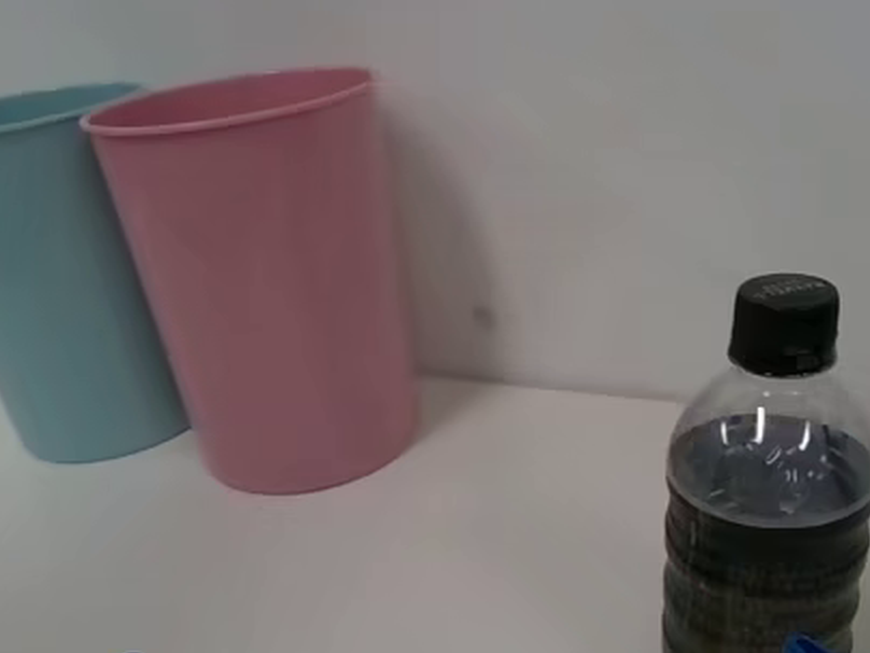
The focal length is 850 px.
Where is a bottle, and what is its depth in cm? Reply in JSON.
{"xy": [769, 529], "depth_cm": 26.3}
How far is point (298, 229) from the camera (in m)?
0.447
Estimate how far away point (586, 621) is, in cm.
39.9
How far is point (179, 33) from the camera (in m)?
0.570
